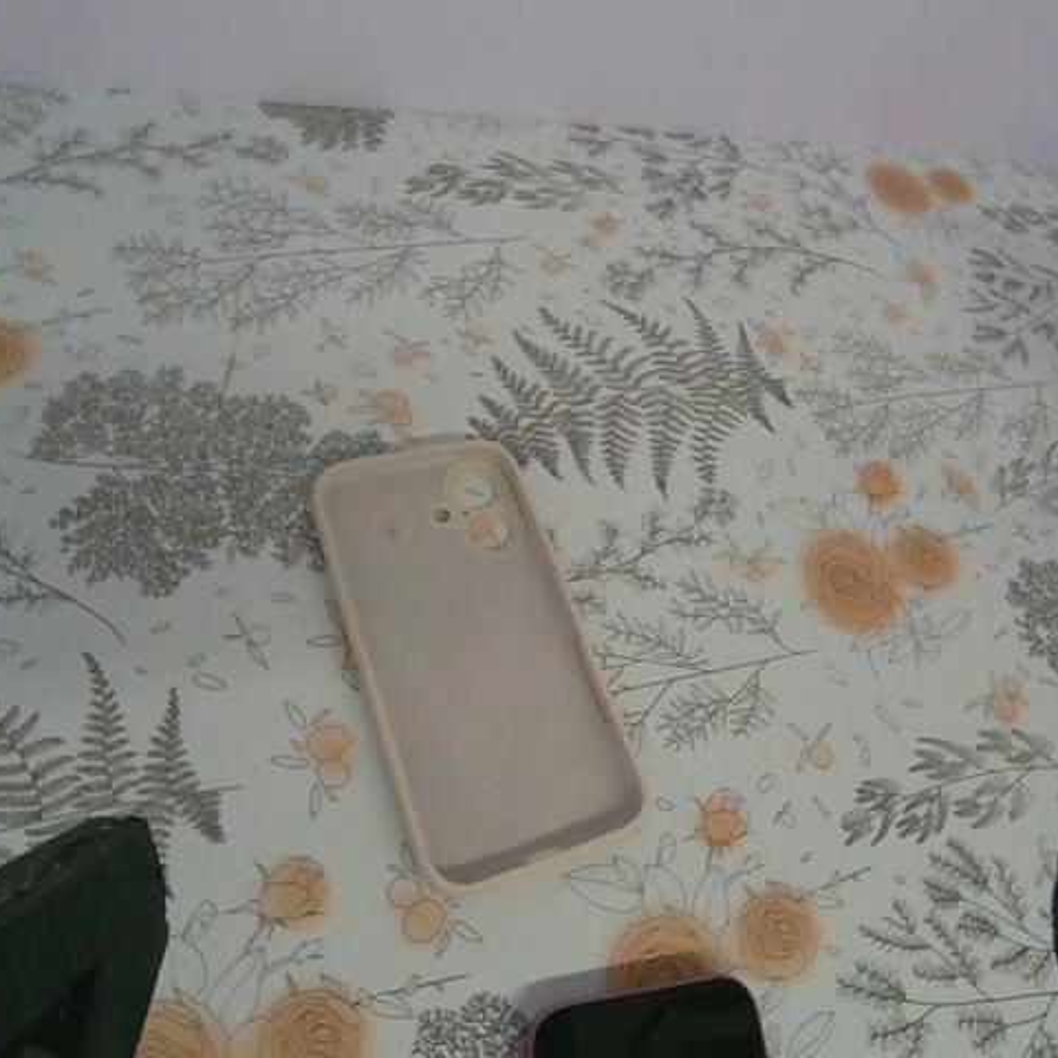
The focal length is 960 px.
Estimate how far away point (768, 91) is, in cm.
49.4
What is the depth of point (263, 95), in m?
0.42
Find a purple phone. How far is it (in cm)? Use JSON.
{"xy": [682, 1019], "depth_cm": 27.7}
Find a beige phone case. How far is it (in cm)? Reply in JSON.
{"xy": [508, 754], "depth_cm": 30.8}
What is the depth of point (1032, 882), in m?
0.34
